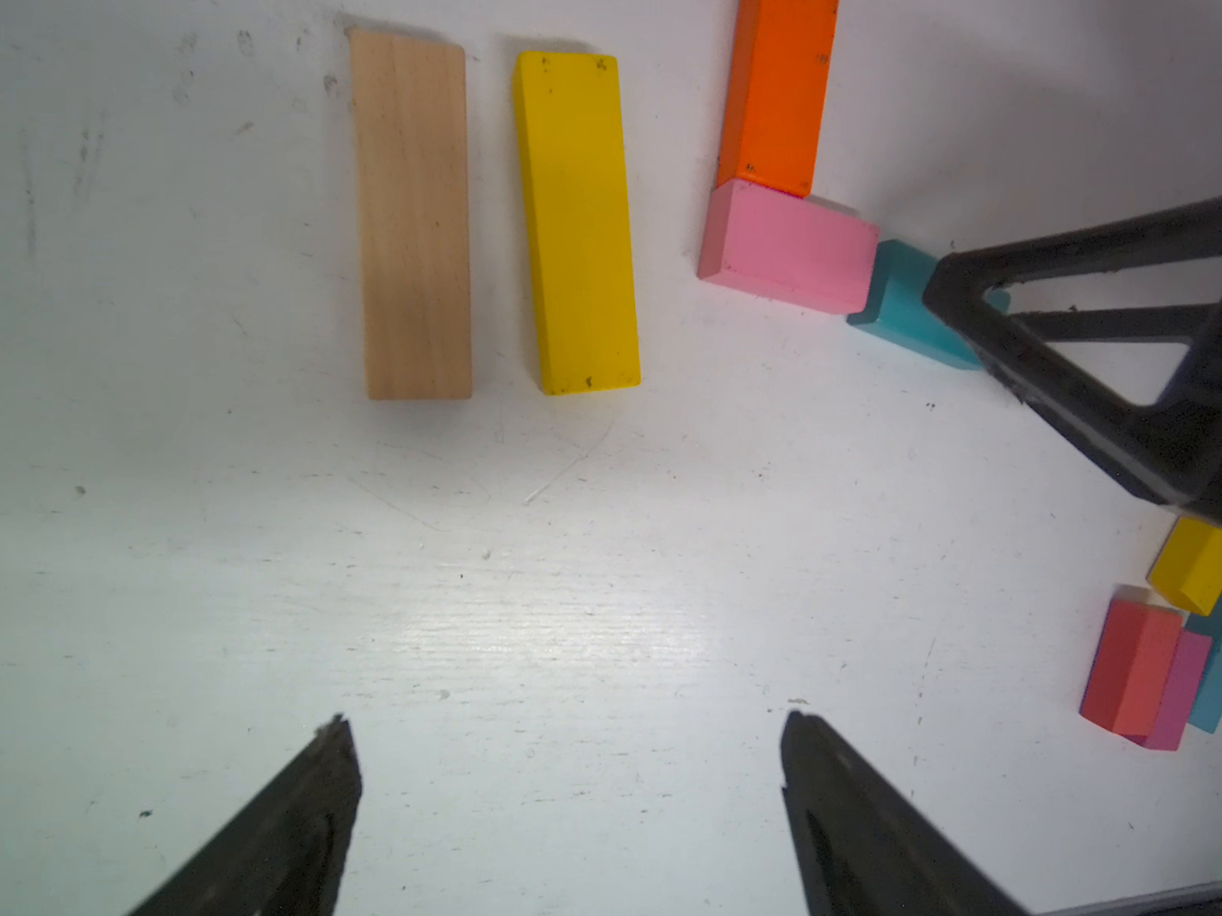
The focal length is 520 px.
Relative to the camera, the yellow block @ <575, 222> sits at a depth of 6 inches.
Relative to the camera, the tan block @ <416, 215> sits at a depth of 6 inches.
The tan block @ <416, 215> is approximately 1 inch in width.
